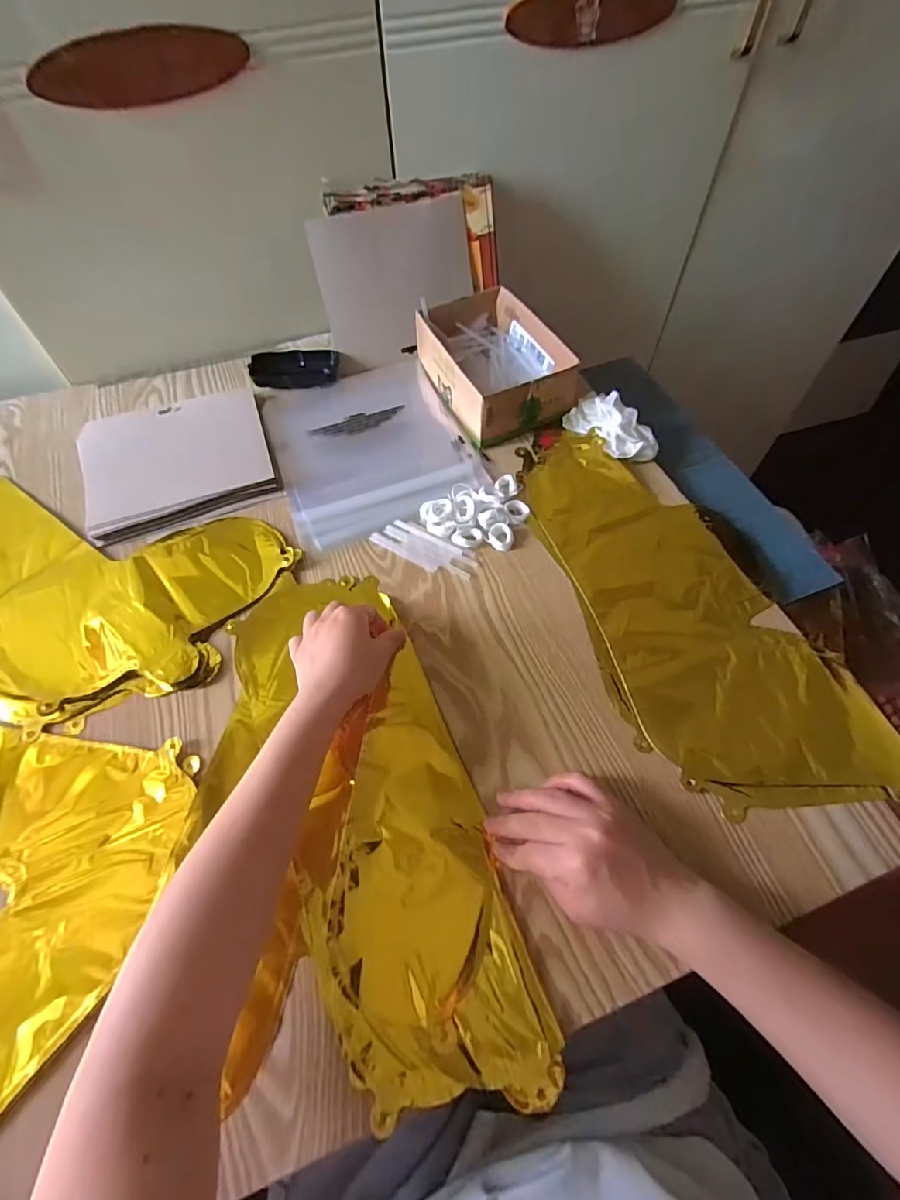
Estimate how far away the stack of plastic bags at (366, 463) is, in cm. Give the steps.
Edges: (293, 521), (481, 458)
True size ≈ 23.2 cm
Size in the image = √((481 − 293)² + (521 − 458)²) = 198 px
Focal length ≈ 510 px
Distance from the camera = focal length × true size / size in the image = 510 × 23.2 / 198 = 59.8 cm
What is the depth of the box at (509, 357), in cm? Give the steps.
Edges: (466, 296), (526, 434)
True size ≈ 17.9 cm
Size in the image = √((526 − 466)² + (434 − 296)²) = 150 px
Distance from the camera = focal length × true size / size in the image = 510 × 17.9 / 150 = 60.9 cm
